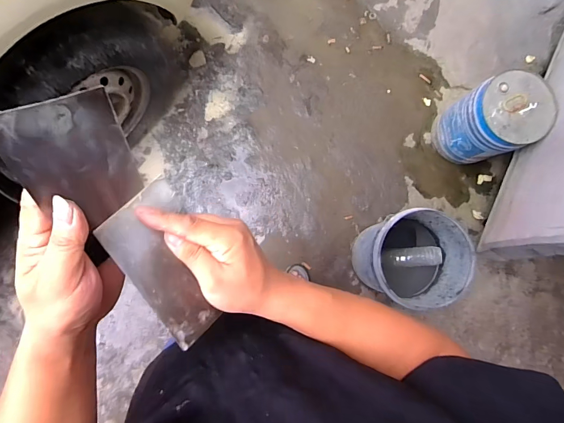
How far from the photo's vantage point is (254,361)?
317 millimetres

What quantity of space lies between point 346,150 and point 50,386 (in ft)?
4.40

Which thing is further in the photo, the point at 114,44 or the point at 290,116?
the point at 290,116

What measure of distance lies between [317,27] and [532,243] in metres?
1.21

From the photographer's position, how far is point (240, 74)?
1.47 meters

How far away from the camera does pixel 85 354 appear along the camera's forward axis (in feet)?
0.95

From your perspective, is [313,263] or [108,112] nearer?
[108,112]

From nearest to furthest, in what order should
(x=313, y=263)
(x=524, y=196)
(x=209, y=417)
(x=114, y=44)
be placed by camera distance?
(x=209, y=417)
(x=114, y=44)
(x=524, y=196)
(x=313, y=263)

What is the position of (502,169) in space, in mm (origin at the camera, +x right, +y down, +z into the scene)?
(923, -175, 1422)

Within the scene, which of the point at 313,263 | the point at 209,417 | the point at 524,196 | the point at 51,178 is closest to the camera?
the point at 51,178

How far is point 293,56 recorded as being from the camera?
59.27 inches

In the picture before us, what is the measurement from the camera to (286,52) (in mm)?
1510

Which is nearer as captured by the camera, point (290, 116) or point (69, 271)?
point (69, 271)

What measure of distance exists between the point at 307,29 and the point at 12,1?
1.17m

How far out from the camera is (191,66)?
1460mm

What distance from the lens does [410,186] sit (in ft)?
4.85

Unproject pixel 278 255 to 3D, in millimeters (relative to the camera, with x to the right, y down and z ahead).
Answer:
(-16, 179, 1397)

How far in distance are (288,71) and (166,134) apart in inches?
23.30

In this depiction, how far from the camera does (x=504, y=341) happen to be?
156.4cm

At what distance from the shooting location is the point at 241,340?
0.35 metres

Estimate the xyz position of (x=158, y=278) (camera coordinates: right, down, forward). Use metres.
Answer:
(-0.105, 0.057, 0.290)

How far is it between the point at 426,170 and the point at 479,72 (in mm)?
537

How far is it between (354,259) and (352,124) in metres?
0.59
